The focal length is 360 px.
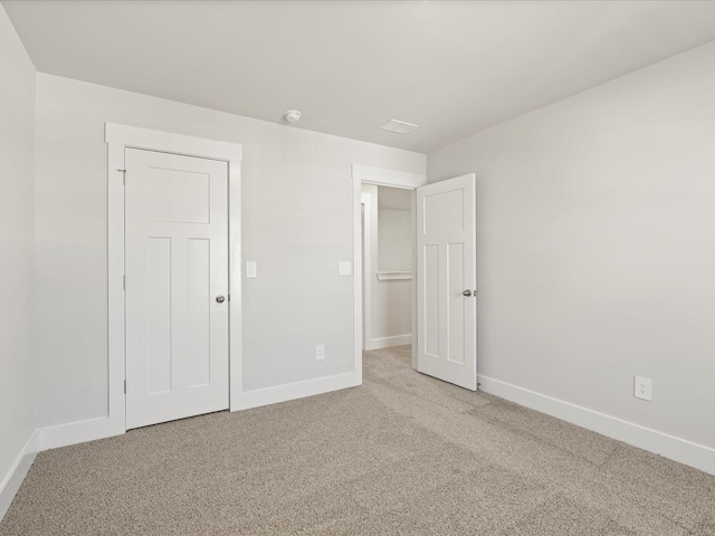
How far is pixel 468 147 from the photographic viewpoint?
11.4ft

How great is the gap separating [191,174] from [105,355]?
141 centimetres

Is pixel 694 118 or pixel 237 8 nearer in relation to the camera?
pixel 237 8

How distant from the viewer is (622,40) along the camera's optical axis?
6.48 ft

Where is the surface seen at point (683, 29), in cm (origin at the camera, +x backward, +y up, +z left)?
(-188, 126, -172)

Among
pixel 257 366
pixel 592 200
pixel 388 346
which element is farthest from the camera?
pixel 388 346

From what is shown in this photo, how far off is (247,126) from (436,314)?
8.13ft

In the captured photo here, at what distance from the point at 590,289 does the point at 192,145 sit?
3107mm

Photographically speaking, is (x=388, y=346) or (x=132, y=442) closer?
(x=132, y=442)

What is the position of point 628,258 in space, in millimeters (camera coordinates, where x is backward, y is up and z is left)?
(-2328, 62, -1767)

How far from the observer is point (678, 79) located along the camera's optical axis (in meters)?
2.12

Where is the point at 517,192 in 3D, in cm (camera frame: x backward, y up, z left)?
(-303, 64, -136)

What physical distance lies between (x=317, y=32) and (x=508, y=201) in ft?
6.75

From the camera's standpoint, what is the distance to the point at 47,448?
2.24m

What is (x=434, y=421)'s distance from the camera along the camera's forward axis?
263 cm

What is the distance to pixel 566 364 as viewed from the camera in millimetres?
2680

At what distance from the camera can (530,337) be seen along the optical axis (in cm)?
294

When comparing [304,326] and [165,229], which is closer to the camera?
[165,229]

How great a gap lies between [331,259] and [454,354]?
4.92 ft

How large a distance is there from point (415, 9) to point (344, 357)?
274 cm

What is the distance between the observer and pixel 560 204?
2.71m

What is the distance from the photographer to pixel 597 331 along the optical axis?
2498mm

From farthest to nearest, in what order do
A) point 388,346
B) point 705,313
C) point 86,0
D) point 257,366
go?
point 388,346, point 257,366, point 705,313, point 86,0
